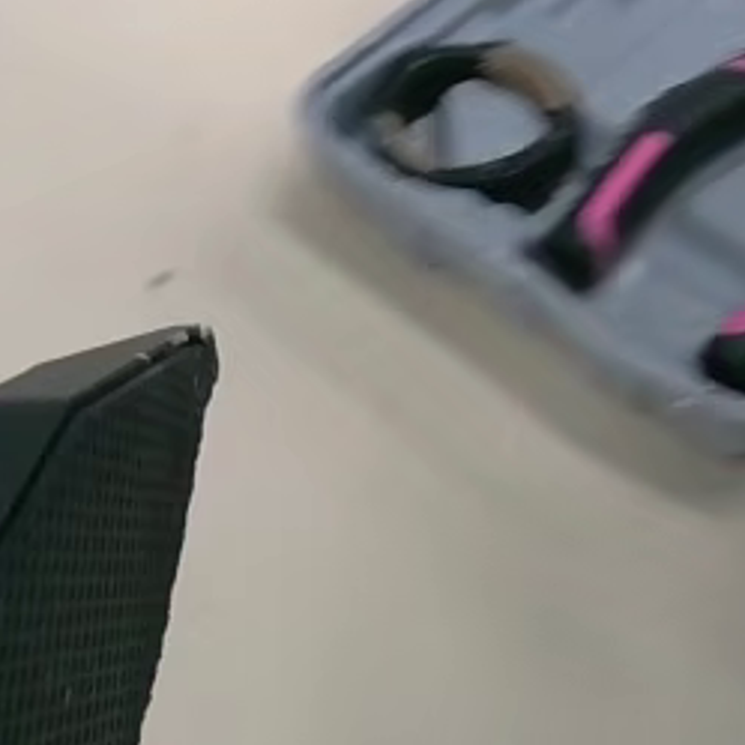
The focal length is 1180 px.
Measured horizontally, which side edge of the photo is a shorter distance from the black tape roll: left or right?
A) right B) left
A
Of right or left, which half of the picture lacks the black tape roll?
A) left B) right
A
